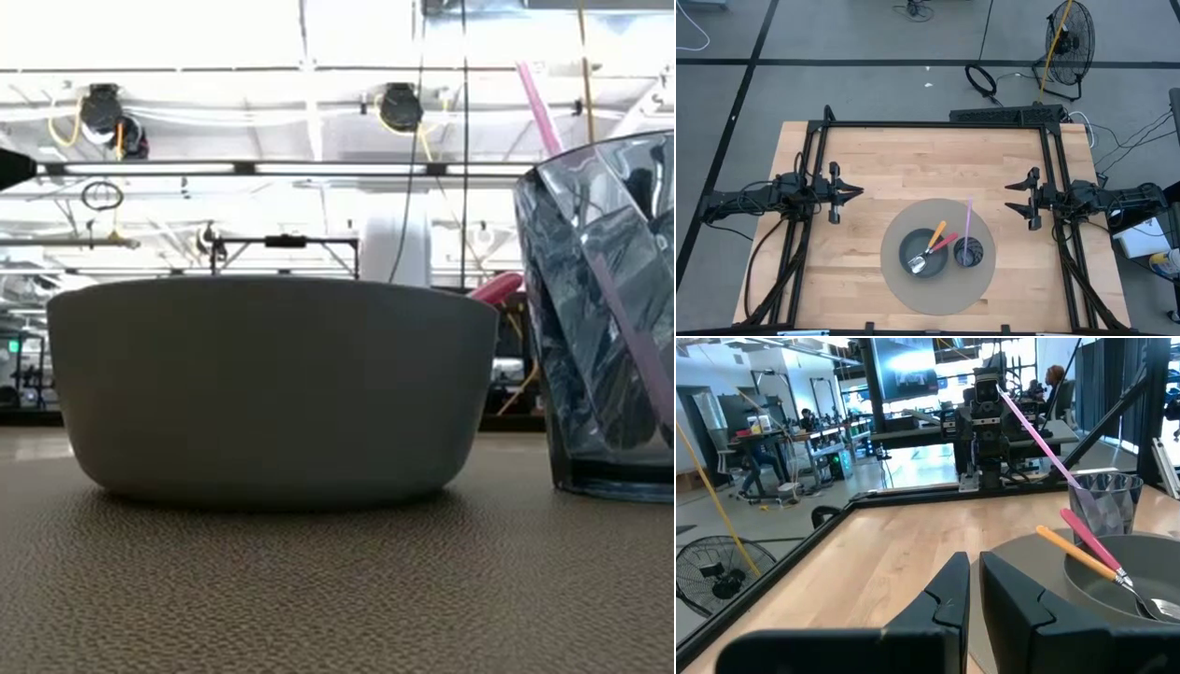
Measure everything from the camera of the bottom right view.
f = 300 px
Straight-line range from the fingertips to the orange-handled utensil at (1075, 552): 0.267 metres.
